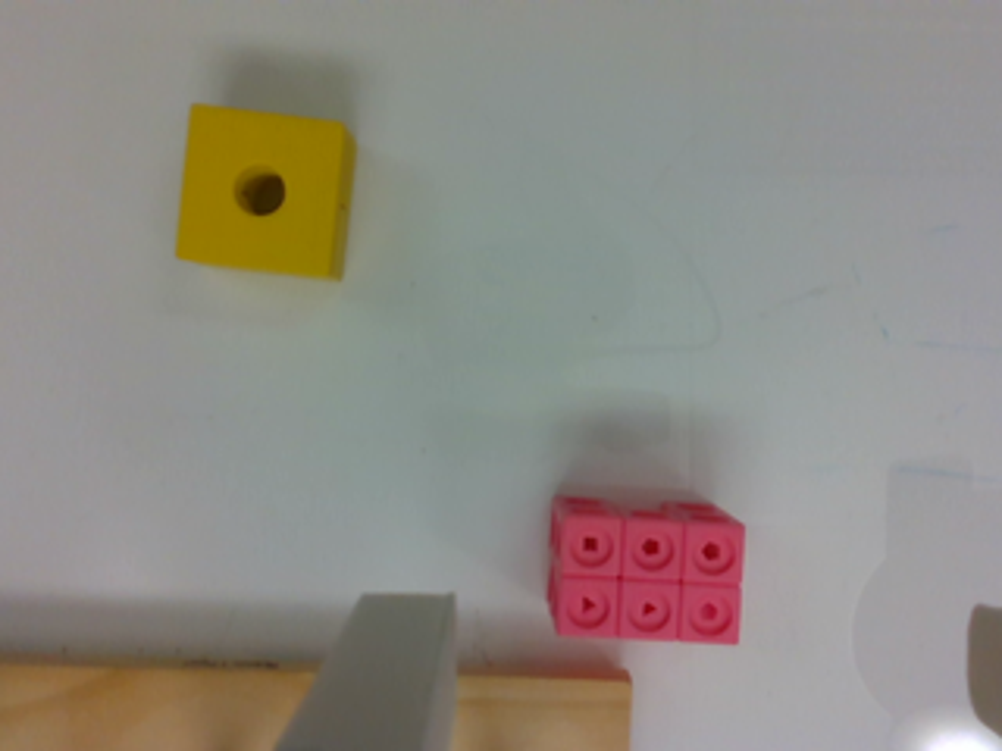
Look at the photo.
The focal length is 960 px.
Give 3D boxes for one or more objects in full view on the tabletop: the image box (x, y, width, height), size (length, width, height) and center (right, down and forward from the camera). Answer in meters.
1. pink block: [551, 498, 72, 81]; [0.022, 0.021, 0.039]; [0.027, 0.053, 0.327] m
2. pink block: [623, 507, 63, 75]; [0.021, 0.021, 0.039]; [0.049, 0.055, 0.328] m
3. pink block: [664, 504, 81, 81]; [0.023, 0.019, 0.039]; [0.067, 0.055, 0.328] m
4. yellow cube: [175, 103, 182, 175]; [0.052, 0.050, 0.029]; [-0.077, -0.060, 0.327] m

